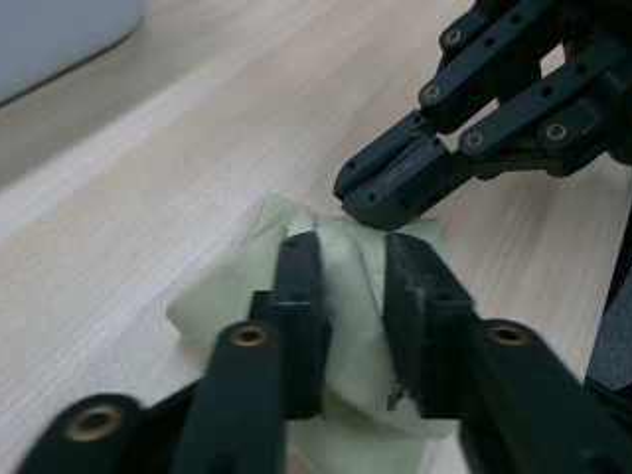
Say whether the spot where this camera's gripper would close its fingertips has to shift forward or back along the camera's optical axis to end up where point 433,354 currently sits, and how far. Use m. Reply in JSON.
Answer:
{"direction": "back", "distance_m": 0.043}

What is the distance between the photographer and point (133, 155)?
168mm

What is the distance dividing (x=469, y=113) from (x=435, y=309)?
4.18 inches

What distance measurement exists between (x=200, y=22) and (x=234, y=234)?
12.4 centimetres

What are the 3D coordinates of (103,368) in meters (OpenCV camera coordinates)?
(-0.064, 0.040, 0.129)

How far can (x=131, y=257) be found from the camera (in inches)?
5.80

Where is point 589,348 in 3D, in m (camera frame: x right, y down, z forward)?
(0.109, 0.045, 0.170)

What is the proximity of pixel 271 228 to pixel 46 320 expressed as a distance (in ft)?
0.247

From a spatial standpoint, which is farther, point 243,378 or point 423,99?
point 423,99

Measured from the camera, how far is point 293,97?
0.204 metres

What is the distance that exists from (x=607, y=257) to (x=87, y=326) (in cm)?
21.6

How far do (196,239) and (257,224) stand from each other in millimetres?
23

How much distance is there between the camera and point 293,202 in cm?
16.6

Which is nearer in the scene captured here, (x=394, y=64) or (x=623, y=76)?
(x=623, y=76)

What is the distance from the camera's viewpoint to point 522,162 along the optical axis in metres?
0.132

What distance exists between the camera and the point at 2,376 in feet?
0.399

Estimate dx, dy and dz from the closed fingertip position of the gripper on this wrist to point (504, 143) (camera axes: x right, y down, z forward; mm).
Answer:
(47, -36, 16)

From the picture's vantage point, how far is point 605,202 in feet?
0.705

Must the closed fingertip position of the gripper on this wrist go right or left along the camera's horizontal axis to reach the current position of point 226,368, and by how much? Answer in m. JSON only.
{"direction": "left", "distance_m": 0.022}

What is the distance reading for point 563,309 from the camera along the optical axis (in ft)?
0.580

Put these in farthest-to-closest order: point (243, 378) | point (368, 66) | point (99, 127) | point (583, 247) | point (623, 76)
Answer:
1. point (368, 66)
2. point (583, 247)
3. point (99, 127)
4. point (623, 76)
5. point (243, 378)

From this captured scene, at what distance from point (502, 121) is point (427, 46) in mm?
143

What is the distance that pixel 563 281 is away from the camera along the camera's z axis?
0.184 metres

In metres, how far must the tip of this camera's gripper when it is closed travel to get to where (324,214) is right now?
0.063

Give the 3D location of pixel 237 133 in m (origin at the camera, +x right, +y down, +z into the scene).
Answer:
(-0.034, -0.045, 0.185)

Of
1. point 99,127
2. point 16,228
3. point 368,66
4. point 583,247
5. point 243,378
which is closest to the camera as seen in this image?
point 243,378

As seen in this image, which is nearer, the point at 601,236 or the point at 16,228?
the point at 16,228
